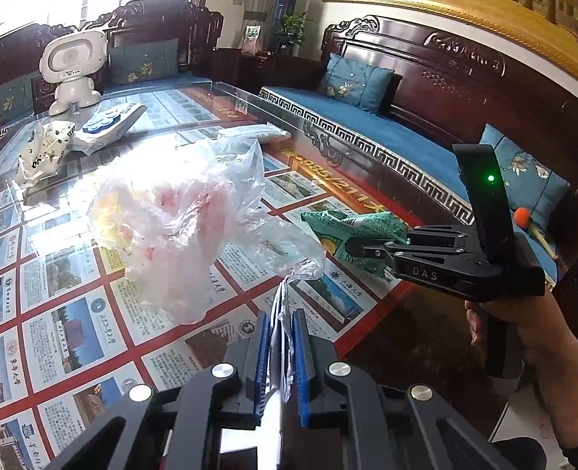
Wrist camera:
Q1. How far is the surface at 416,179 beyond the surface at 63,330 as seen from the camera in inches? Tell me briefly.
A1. Depth-wise, the surface at 416,179 exceeds the surface at 63,330 by 27.5in.

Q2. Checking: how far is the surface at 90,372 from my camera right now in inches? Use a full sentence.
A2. The distance between the lens and the surface at 90,372 is 5.2in.

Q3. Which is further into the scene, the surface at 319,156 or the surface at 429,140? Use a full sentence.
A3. As for the surface at 319,156 and the surface at 429,140, the farther away is the surface at 429,140.

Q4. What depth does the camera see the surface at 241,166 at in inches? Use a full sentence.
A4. From where the picture was taken, the surface at 241,166 is about 7.4in away.

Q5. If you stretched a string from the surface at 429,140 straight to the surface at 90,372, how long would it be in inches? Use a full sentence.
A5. The surface at 90,372 lies at a distance from the surface at 429,140 of about 62.7in.

